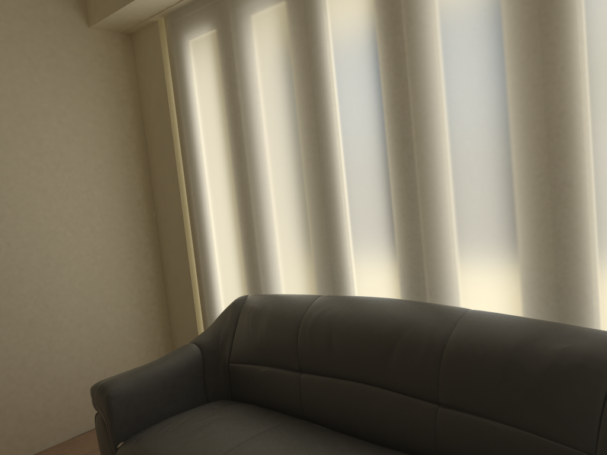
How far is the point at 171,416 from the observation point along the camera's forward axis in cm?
253

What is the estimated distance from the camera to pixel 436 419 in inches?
73.4

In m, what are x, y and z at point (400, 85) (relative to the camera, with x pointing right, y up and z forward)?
(0.42, 0.61, 2.27)

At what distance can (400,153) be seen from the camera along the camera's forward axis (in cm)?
232

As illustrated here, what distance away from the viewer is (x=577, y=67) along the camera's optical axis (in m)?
1.80

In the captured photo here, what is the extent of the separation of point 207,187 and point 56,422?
173 centimetres

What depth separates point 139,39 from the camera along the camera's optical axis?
3.61 m

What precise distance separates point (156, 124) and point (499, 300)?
2.54 meters

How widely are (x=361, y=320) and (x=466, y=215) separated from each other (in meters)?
0.61

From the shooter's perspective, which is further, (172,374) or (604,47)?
(172,374)

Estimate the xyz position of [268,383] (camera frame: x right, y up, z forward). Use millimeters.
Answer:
(-162, -725, 2449)

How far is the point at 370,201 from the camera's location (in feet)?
8.09

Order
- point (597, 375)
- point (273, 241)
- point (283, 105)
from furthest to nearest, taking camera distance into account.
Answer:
point (273, 241)
point (283, 105)
point (597, 375)

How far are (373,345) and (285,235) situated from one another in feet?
3.27

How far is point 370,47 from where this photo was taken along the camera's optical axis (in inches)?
92.5

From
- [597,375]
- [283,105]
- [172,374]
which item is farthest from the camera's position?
[283,105]

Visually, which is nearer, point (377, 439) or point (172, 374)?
point (377, 439)

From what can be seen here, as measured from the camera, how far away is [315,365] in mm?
2257

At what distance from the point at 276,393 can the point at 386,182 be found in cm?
109

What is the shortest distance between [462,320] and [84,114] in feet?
8.93

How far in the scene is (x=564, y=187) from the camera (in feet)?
6.19

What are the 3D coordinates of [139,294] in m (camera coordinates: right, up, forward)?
(-1.15, -0.47, 3.68)
